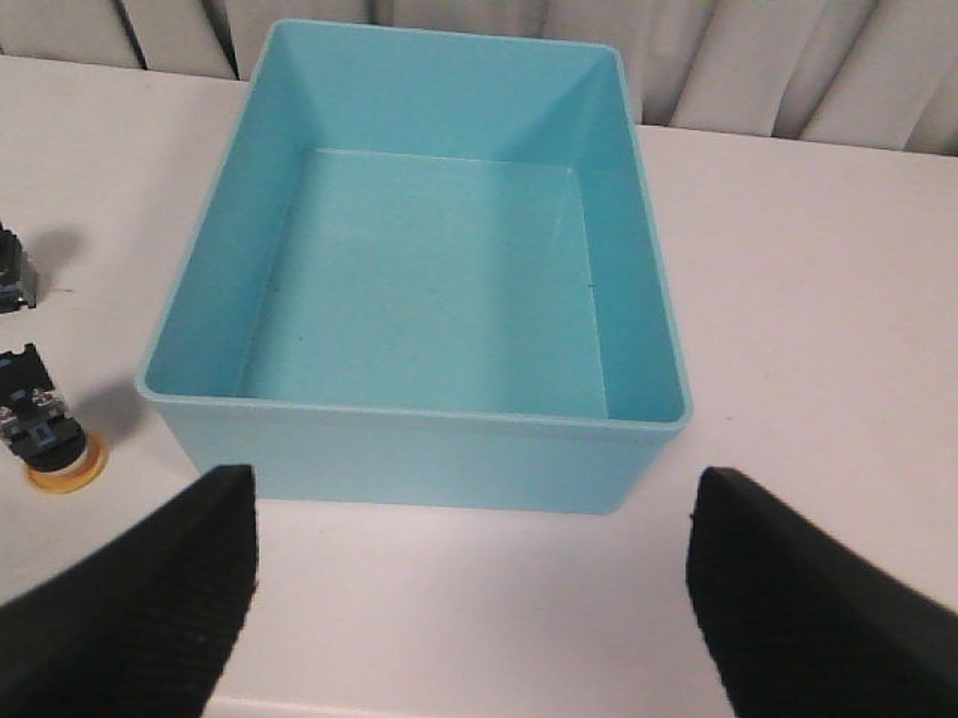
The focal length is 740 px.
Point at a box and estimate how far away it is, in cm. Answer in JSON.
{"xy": [416, 314], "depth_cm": 47.6}
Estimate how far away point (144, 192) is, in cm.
52.5
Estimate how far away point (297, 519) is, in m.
0.386
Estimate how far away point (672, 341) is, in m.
0.350
